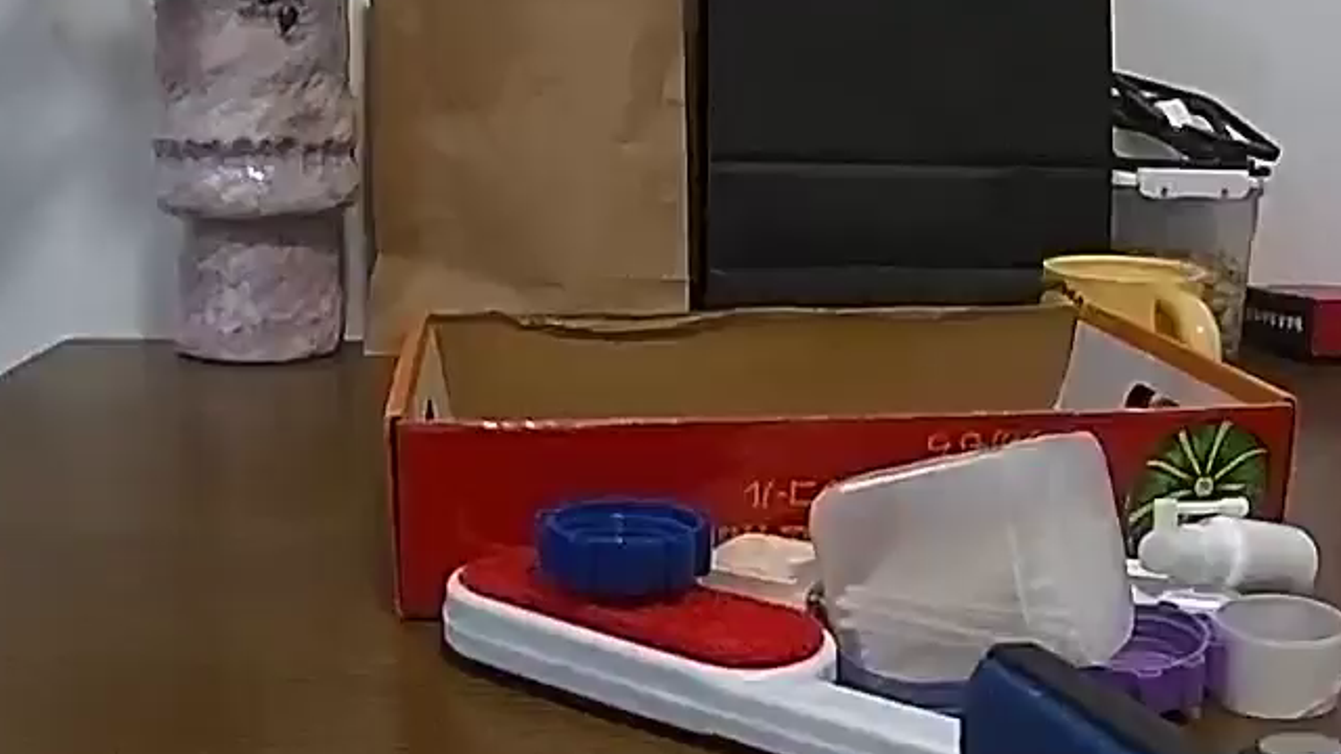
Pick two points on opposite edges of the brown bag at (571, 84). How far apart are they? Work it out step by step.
Real span ≈ 20.7 cm
Endpoints: (365, 86), (686, 83)
Span in the image = √((686 − 365)² + (86 − 83)²) = 321 px
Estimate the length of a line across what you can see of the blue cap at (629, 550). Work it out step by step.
Real span ≈ 5.2 cm
Endpoints: (535, 550), (709, 550)
Span in the image = 709 − 535 = 174 px
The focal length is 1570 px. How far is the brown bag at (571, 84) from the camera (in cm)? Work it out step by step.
Depth = focal length × real span ÷ span in the image = 1570 × 20.7 ÷ 321 = 101.2 cm
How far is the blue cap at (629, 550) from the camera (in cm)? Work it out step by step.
Depth = focal length × real span ÷ span in the image = 1570 × 5.2 ÷ 174 = 46.9 cm
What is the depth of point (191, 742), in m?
0.429
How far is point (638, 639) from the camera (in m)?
0.433
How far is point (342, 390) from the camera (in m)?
0.882
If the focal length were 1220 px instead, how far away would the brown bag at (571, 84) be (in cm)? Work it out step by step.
Depth = focal length × real span ÷ span in the image = 1220 × 20.7 ÷ 321 = 78.7 cm
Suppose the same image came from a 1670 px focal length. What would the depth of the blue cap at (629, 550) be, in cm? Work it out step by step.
Depth = focal length × real span ÷ span in the image = 1670 × 5.2 ÷ 174 = 49.9 cm
